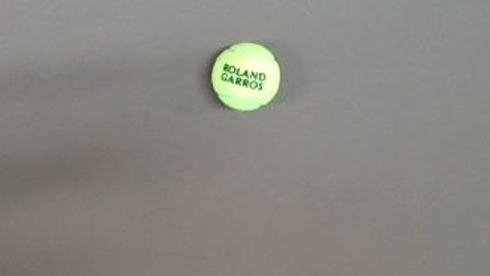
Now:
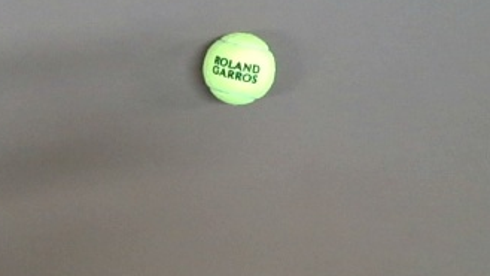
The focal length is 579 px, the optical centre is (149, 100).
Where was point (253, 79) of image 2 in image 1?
[259, 86]
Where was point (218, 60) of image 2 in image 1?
[226, 67]
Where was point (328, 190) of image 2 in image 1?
[328, 195]
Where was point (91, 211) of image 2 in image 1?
[101, 210]
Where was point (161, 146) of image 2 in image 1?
[170, 150]
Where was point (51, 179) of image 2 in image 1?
[63, 179]
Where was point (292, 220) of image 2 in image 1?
[293, 223]
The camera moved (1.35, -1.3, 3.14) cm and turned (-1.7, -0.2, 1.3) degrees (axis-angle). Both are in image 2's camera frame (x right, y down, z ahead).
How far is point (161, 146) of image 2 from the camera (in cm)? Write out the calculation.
In image 1: (170, 150)
Lens distortion: small
Without the rotation = (170, 150) rotated by (1.7, 0.2, -1.3) degrees = (173, 132)
Parallax in y = 132 - 146 = -14 px
Pixels from centre = 132 - 100 = 32 px
Depth = (focal length * move down - pixels from centre * move ahead) / parallax = (579 * (-1.3) - 32 * 3.14) / (-14) = (-752.7 - 100.48) / (-14) = -853.18 / (-14) = 60.9 cm
